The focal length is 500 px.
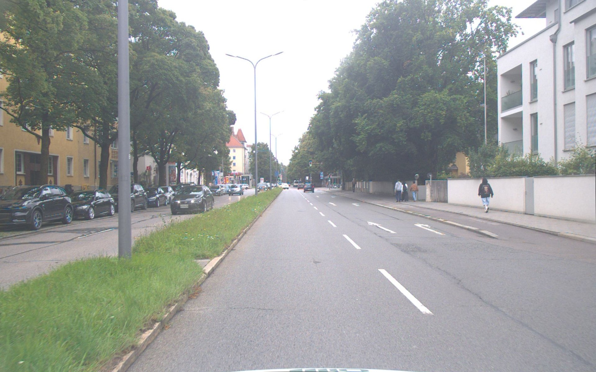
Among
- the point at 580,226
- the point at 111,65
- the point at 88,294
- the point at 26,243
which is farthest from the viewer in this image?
the point at 111,65

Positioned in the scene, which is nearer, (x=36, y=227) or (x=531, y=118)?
(x=36, y=227)

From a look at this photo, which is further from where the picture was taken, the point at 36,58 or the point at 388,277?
the point at 36,58

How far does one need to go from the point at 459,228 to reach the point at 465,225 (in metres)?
1.10

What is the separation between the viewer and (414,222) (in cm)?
2063

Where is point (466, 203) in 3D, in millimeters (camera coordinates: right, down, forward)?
(9818, 1194, 30030)

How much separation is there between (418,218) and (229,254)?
48.2 feet

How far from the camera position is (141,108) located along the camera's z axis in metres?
37.0

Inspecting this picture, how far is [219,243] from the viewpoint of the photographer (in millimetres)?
10486

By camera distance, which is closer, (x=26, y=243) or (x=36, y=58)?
(x=26, y=243)

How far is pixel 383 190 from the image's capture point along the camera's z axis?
185 feet

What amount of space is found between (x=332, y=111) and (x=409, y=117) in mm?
7191

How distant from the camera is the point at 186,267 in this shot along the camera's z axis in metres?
6.97

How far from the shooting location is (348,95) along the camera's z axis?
46.0 meters

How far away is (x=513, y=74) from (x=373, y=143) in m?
12.9

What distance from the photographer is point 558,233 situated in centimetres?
1574

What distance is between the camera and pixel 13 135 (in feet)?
116

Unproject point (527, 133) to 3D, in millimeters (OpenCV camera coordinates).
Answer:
(13296, -2796, 29647)

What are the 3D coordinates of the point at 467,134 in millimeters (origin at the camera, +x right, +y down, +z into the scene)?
(13709, -3836, 41778)

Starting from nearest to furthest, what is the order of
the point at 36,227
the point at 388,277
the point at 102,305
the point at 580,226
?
the point at 102,305 → the point at 388,277 → the point at 580,226 → the point at 36,227

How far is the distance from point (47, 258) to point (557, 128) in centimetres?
2474

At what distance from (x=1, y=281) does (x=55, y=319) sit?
4916mm

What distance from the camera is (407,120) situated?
42.3 metres
